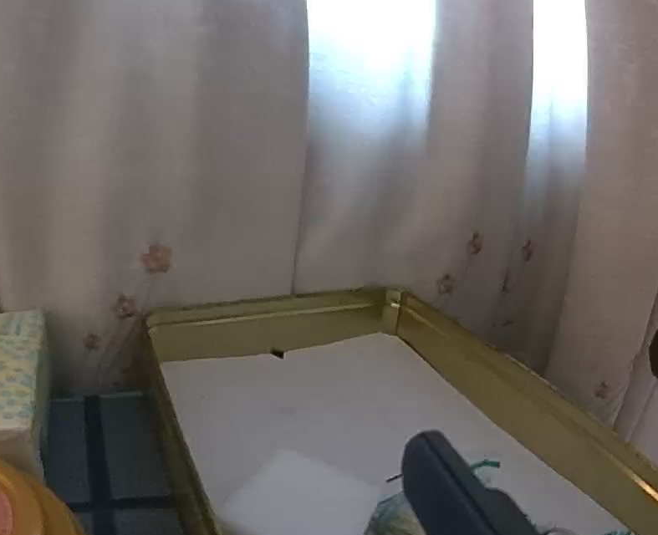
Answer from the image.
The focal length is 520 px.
(1) Does the camera see the sponge at (300, 517) from a shorter distance than the gold tray at (580, 430)?
Solution: yes
(2) what is distance of the spot at (494, 223) to the camera
A rough figure will do.
Solution: 39 centimeters
(3) For my depth test, please say which of the spot at (358, 277) and the spot at (2, 286) is the farther object.
Solution: the spot at (358, 277)
(4) How far does the camera sit from the spot at (345, 253)? A rough figure will do.
Solution: 36 centimeters
(5) For this image, determine the depth of the spot at (533, 480). A rough figure will do.
Solution: 25 centimeters
